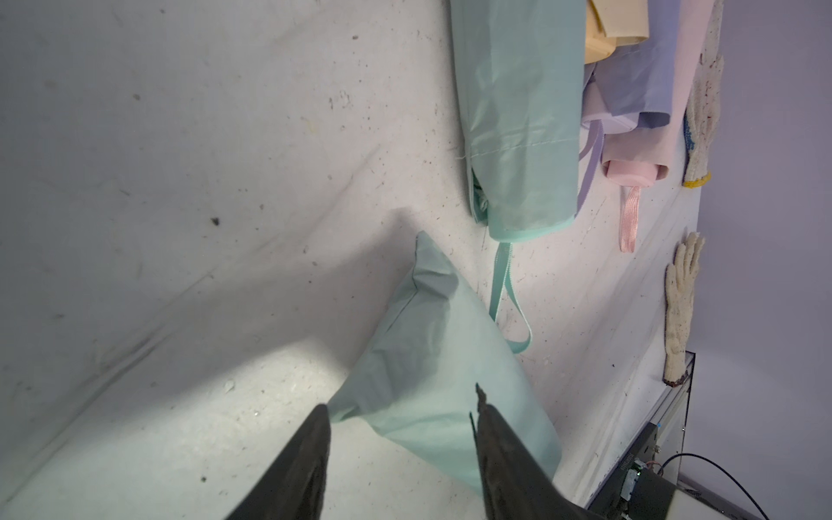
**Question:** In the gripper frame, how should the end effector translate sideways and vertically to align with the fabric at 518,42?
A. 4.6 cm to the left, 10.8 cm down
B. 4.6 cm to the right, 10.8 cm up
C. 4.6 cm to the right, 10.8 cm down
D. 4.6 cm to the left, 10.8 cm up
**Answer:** B

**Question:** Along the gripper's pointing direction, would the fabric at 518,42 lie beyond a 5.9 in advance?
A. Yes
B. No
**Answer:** B

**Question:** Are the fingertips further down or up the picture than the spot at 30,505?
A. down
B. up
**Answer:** B

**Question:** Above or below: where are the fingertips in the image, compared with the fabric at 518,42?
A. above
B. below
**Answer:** B

